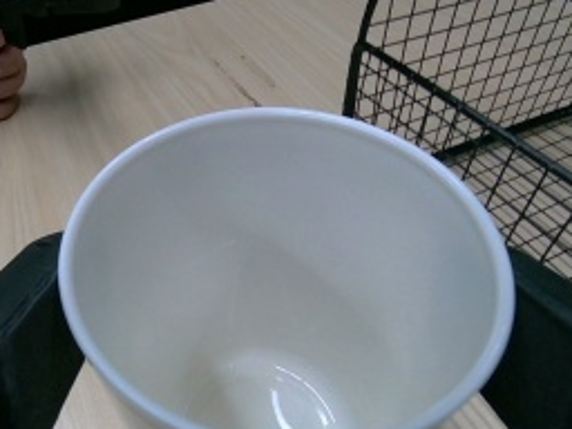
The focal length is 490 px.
(1) What's the 3D distance the cup at pixel (282, 289) to the spot at pixel (284, 193)?
1) 30 mm
2) 46 mm
Solution: 1)
(2) What's the 3D distance the basket at pixel (530, 88) to the spot at pixel (541, 215)?
1) 311 mm
2) 137 mm
3) 207 mm
Solution: 2)
(3) What's the 3D distance the spot at pixel (313, 27) to the spot at pixel (77, 246)?
1) 682 mm
2) 426 mm
3) 266 mm
Solution: 2)
(4) What's the 3D distance the spot at pixel (12, 92) to the spot at pixel (231, 10)?
1) 522 mm
2) 236 mm
3) 351 mm
Solution: 2)
(5) Which is further into the scene, the spot at pixel (313, 27) or the basket at pixel (530, 88)?
1) the spot at pixel (313, 27)
2) the basket at pixel (530, 88)
Solution: 1)
(6) The cup at pixel (282, 289) — depth?
1) 118 mm
2) 68 mm
3) 203 mm
Solution: 1)
(7) Nearer to camera: the spot at pixel (284, 193), or the spot at pixel (12, 92)?
1) the spot at pixel (284, 193)
2) the spot at pixel (12, 92)
Solution: 1)
